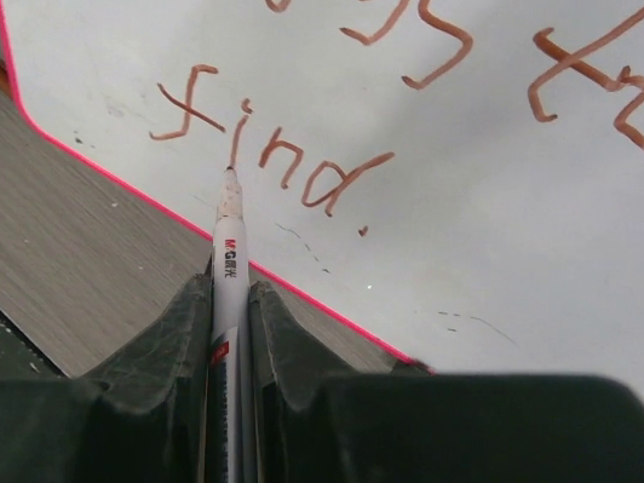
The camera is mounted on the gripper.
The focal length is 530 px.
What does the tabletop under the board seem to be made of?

It seems to be made of wood or a wood-look material.

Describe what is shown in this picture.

A dark gripper holds a white pen with its tip against a pink-edged white board that has reddish-brown handwriting on it.

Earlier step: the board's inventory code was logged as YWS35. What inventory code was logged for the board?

YWS35

Find the depth of the white marker near (229, 240). Reply in plain English.

Maybe 5.8in.

What's the camera depth reading for the point at (548, 248)? Reply in plain English.

I'd say 9.3in.

